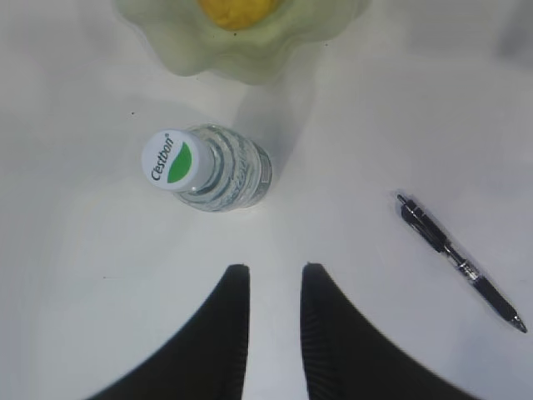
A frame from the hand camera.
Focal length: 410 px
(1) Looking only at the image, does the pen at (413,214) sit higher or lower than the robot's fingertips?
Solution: The pen at (413,214) is higher in the image.
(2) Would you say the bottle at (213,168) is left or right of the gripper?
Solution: The answer is left.
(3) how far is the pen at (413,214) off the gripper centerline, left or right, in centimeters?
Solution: Just about 12.0 cm right.
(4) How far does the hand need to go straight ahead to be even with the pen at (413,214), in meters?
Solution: That'd be 0.216 m.
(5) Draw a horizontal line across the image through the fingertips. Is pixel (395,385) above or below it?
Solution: Pixel (395,385) appears below the fingertips in the image.
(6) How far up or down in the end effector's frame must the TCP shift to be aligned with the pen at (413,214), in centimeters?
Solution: Move 7.4 cm down.
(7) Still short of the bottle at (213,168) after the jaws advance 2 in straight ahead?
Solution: yes
